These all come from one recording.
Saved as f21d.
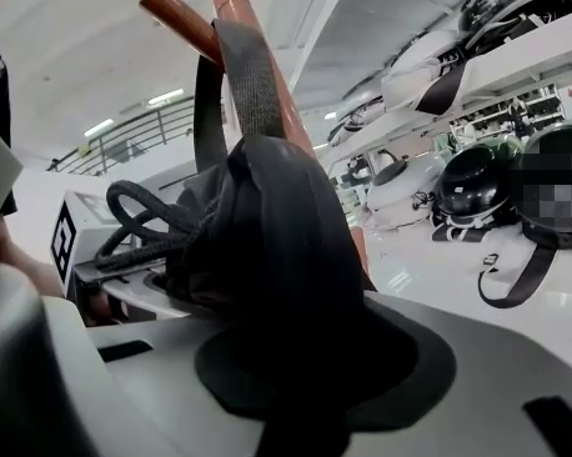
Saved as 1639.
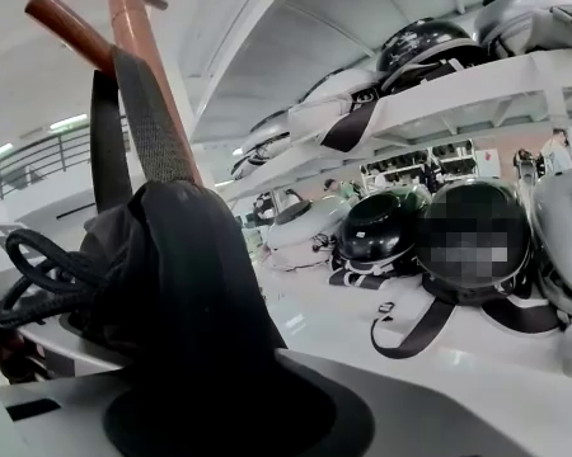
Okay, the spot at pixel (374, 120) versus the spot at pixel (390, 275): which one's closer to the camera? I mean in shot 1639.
The spot at pixel (374, 120).
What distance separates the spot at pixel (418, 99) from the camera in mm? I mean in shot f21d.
244 millimeters.
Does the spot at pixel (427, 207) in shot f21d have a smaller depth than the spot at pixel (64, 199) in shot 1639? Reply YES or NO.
YES.
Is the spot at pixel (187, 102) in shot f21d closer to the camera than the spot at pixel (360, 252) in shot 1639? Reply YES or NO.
NO.
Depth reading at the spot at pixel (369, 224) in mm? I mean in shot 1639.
610 millimeters.
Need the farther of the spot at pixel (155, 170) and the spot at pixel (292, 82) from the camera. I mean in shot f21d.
The spot at pixel (155, 170).
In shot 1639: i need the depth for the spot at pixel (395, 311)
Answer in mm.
413 millimeters.
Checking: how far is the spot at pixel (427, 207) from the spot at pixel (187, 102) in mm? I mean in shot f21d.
4717 millimeters.
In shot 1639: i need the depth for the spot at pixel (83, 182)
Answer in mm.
2318 millimeters.
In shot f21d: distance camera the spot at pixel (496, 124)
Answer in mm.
2389 millimeters.
